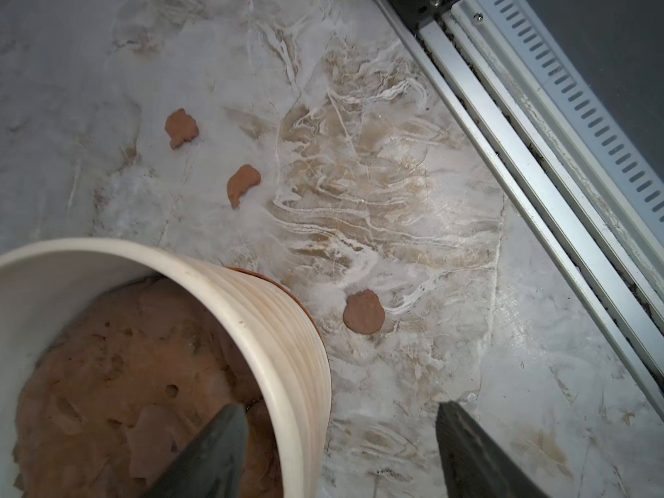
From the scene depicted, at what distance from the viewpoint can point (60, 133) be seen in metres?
0.344

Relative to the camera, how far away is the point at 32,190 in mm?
336

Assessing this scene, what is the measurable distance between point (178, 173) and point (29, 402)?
0.223 meters

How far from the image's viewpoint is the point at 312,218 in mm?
299

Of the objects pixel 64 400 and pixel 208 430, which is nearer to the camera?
pixel 208 430

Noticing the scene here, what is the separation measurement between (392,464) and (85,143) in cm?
46.5

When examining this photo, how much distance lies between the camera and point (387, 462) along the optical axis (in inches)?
9.97

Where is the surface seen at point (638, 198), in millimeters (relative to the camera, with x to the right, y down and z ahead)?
(308, -48, 269)

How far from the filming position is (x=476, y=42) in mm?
313

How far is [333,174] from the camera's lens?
0.304 metres

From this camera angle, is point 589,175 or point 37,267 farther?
point 589,175

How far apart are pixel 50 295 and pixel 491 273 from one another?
13.16 inches

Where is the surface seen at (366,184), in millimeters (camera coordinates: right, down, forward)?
(37, -64, 299)

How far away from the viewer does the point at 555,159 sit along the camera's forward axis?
28.5 centimetres

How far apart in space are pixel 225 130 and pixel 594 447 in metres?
0.473

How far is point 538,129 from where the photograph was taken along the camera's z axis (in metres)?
0.291

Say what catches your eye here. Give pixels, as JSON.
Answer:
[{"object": "orange saucer", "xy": [309, 316]}]

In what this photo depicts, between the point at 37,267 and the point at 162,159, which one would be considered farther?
the point at 162,159
